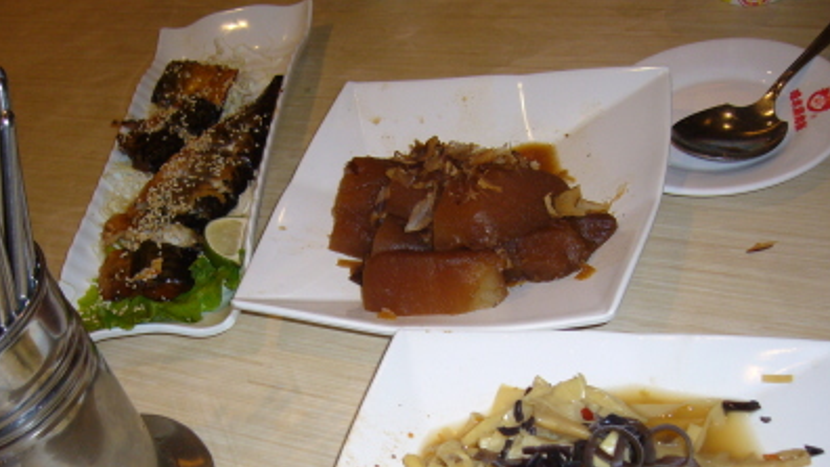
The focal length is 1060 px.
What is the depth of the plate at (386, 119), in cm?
65.2
